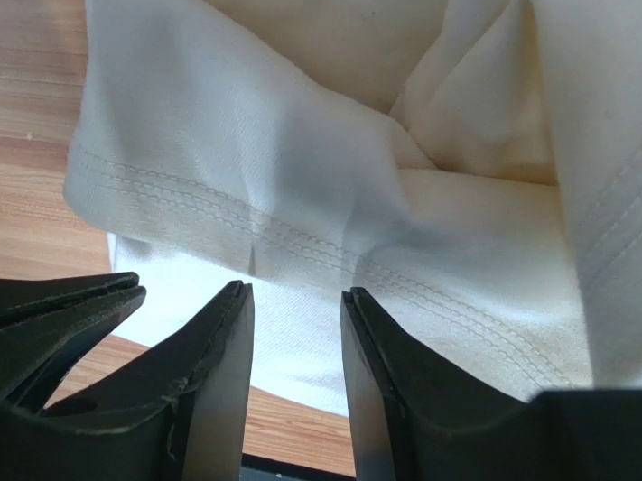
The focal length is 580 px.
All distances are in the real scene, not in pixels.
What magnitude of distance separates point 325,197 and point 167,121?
1.51 inches

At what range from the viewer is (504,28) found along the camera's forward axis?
0.342 ft

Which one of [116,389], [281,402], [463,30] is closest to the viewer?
[116,389]

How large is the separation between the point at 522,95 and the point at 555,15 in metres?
0.018

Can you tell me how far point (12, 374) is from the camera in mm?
121

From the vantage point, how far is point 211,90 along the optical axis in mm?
119

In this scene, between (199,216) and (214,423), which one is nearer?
(214,423)

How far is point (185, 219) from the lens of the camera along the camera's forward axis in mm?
143

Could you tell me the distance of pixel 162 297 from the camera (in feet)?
0.644

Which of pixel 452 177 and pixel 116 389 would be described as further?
pixel 452 177

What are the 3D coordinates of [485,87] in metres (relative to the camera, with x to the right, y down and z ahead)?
(0.032, -0.030, 0.113)

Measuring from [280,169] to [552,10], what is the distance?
2.35 inches

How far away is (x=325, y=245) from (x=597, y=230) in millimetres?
59

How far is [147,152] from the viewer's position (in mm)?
131

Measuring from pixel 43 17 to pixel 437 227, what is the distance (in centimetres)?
11.1

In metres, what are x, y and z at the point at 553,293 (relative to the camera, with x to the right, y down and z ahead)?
(0.052, 0.012, 0.133)

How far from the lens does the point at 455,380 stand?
0.086 metres

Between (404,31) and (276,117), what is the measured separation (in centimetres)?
3.6

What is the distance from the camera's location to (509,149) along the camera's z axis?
4.78 inches

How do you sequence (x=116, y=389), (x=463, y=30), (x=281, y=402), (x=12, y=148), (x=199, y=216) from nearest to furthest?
(x=116, y=389), (x=463, y=30), (x=199, y=216), (x=12, y=148), (x=281, y=402)

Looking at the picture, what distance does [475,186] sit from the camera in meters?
0.127

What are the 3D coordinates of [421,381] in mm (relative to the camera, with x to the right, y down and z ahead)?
(14, 20, 86)

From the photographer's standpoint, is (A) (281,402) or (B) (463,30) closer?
(B) (463,30)
